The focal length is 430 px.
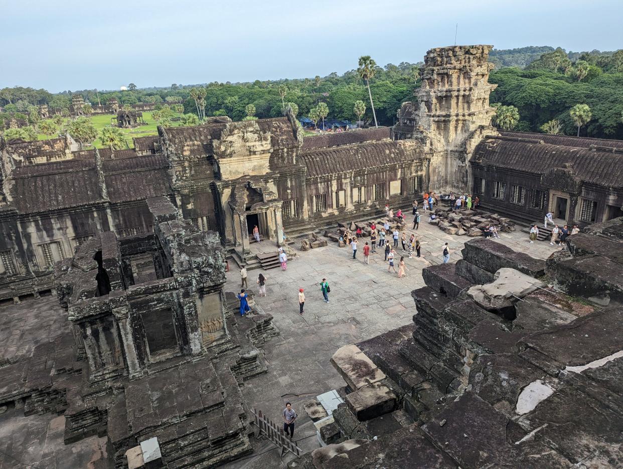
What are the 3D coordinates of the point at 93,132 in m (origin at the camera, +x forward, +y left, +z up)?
(78.88, 40.37, 18.82)

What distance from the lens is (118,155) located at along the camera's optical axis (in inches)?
1559

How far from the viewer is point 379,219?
28.8 m

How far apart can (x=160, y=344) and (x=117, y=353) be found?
1.30 metres

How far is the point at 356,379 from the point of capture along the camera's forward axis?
7953 mm

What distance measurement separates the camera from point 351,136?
2108 inches

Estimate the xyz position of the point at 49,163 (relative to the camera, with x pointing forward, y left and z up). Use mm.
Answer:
(26578, 16319, 4435)

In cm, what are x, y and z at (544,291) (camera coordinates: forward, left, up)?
(684, -374, -91)

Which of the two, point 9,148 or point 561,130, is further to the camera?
point 561,130

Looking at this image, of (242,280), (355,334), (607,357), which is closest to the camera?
(607,357)

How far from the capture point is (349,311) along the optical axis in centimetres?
1792

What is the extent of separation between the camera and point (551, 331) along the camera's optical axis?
18.3 feet

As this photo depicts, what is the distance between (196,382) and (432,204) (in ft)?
73.8

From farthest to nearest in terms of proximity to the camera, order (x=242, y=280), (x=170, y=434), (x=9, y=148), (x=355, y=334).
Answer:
(x=9, y=148)
(x=242, y=280)
(x=355, y=334)
(x=170, y=434)

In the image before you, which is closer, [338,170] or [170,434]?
[170,434]

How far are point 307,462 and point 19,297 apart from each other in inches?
793

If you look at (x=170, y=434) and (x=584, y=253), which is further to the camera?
(x=170, y=434)

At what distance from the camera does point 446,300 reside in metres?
8.92

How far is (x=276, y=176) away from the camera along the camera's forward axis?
24844 millimetres

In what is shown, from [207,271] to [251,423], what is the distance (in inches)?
176

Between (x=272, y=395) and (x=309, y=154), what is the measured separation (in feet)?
56.6

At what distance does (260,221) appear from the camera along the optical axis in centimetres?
2534

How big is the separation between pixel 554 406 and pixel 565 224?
928 inches
